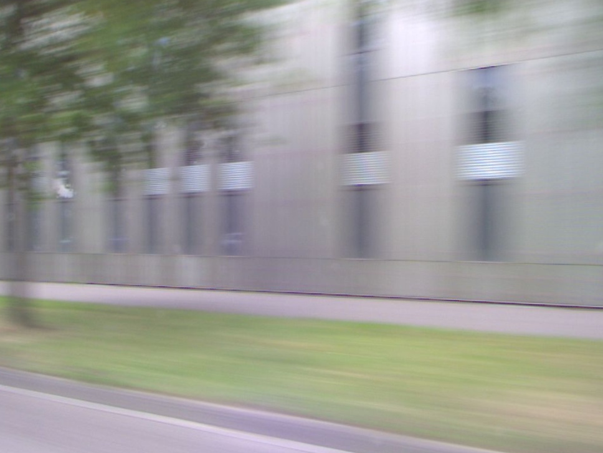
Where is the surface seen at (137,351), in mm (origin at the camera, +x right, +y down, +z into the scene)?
(-2043, 1497, 7501)

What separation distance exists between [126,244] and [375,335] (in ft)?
33.1

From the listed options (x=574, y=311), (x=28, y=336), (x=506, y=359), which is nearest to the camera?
(x=506, y=359)

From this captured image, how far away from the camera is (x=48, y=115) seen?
1122 centimetres

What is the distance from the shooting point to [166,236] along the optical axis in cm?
1616

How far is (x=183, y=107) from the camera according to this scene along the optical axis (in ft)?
37.5

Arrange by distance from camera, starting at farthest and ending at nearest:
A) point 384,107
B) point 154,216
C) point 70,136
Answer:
point 154,216 → point 384,107 → point 70,136

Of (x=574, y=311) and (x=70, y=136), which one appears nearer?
(x=574, y=311)

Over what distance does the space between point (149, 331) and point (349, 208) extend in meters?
6.04

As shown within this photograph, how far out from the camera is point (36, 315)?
425 inches

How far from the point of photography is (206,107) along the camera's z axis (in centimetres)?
1189

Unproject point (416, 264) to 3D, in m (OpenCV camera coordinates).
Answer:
(2.37, 0.76, 12.85)

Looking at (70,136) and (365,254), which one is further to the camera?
(365,254)

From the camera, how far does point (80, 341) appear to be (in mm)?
8054

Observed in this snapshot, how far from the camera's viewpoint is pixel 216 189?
15.4m

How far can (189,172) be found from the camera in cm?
1604

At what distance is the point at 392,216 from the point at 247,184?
380 cm

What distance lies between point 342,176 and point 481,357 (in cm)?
702

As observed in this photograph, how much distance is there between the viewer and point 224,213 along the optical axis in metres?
15.2

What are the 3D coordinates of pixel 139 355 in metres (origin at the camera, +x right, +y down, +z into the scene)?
(-1.97, 1.49, 7.25)

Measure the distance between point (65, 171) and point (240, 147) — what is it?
28.5 ft

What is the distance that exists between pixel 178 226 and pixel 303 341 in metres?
8.53
